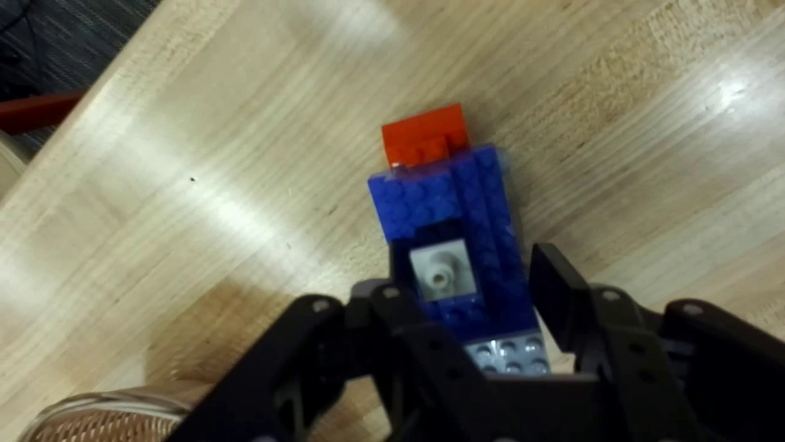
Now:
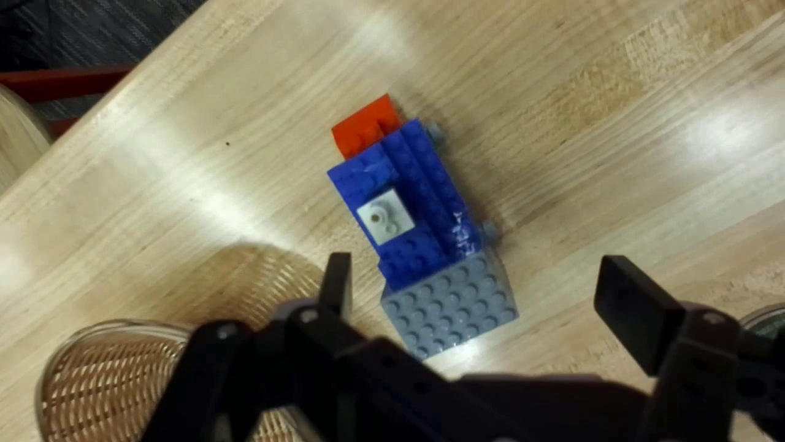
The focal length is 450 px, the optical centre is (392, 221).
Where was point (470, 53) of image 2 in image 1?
[461, 50]
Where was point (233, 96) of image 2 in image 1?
[192, 125]
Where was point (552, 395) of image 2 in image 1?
on the gripper
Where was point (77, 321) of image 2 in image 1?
[59, 382]
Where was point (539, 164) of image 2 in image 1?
[554, 173]
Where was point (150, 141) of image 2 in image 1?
[107, 184]
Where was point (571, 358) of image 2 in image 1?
hidden
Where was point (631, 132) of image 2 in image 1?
[663, 127]
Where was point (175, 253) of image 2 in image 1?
[151, 303]
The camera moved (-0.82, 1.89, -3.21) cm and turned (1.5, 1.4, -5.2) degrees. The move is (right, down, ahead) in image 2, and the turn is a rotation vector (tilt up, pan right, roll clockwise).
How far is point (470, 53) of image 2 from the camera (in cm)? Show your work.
Same point in image 1: (461, 50)
Lens distortion: small
Without the rotation = (461, 50) rotated by (-1.5, -1.4, 5.2) degrees = (464, 70)
Disparity in y = 70 - 53 = 17 px
Pixels from centre = 70 - 221 = -151 px
Depth = (focal length · move down - pixels from centre · move ahead) / disparity = (450 · 1.89 - (-151) · (-3.21)) / 17 = (850.5 - 484.71) / 17 = 365.79 / 17 = 21.5 cm
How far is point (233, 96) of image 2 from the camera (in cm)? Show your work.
Same point in image 1: (192, 125)
Lens distortion: small
Without the rotation = (192, 125) rotated by (-1.5, -1.4, 5.2) degrees = (189, 118)
Disparity in x = 189 - 233 = -44 px
Pixels from centre = 189 - 392 = -203 px
Depth = (focal length · move right - pixels from centre · move ahead) / disparity = (450 · (-0.82) - (-203) · (-3.21)) / (-44) = (-369 - 651.63) / (-44) = -1020.63 / (-44) = 23.2 cm
